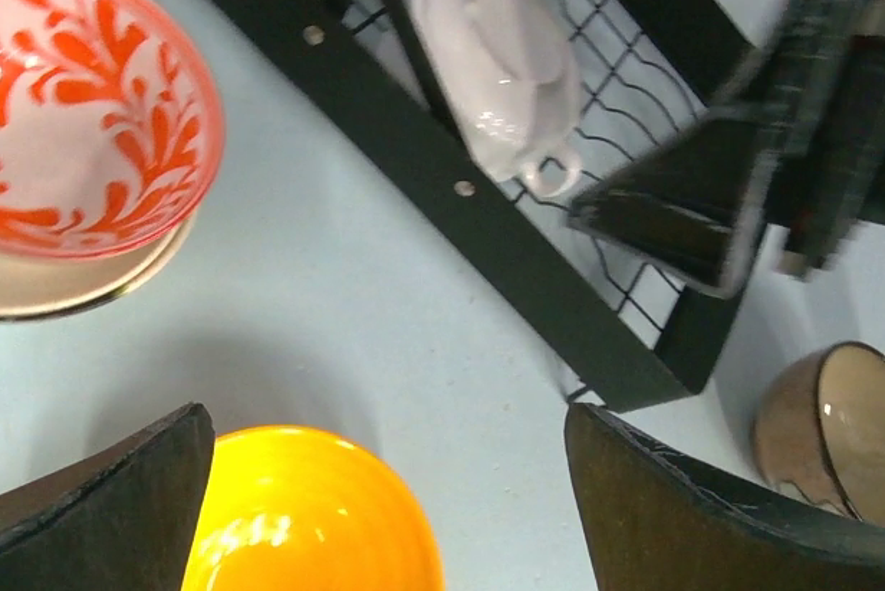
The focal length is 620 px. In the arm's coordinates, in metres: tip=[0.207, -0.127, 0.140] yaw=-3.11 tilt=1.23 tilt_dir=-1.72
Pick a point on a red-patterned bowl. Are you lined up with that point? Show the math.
Red-patterned bowl: pixel (26, 112)
Going straight down, the gripper lands at: (269, 460)
Offset right in the image ≈ -0.100 m
Offset up in the image ≈ 0.130 m
Image right, in the arm's axes = (cos(yaw), sin(yaw)) = (cos(-3.11), sin(-3.11)) = (-1.000, -0.032)
Image up, in the arm's axes = (-sin(yaw), cos(yaw)) = (0.032, -1.000)
Move = offset right · image right + offset up · image up = -0.100 · (-1.000, -0.032) + 0.130 · (0.032, -1.000) = (0.104, -0.127) m
Goal = tip + move = (0.207, -0.127) + (0.104, -0.127) = (0.311, -0.254) m
Distance to move = √(0.104² + (-0.127)²) = 0.164 m
Lined up (within 0.02 m)? 0.164 ≥ 0.02, so no
